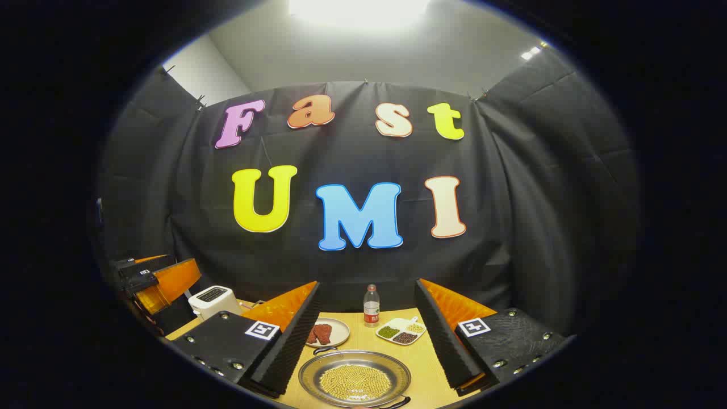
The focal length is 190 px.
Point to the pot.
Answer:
(355,378)

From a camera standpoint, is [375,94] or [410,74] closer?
[375,94]

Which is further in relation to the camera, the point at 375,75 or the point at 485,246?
the point at 375,75

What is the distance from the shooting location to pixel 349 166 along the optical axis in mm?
745

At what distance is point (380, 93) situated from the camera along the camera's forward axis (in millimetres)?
791

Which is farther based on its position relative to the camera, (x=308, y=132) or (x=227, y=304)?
(x=308, y=132)

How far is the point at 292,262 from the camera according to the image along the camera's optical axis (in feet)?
2.307

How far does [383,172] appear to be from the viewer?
29.65 inches

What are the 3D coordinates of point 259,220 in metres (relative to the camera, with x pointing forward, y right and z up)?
(0.676, -0.441, -0.056)

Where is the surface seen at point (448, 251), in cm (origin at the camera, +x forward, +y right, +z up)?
(73.7, 38.0, -21.9)

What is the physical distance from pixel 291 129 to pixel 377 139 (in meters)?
0.406

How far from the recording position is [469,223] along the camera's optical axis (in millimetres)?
747

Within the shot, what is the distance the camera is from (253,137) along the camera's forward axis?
2.279 feet

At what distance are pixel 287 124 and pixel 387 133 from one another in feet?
1.571

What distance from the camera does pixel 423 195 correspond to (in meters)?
0.758

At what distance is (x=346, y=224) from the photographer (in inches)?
28.84

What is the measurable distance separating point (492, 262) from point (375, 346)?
2.199ft

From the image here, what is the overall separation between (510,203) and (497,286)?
48.3 cm

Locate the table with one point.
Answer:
(434, 365)
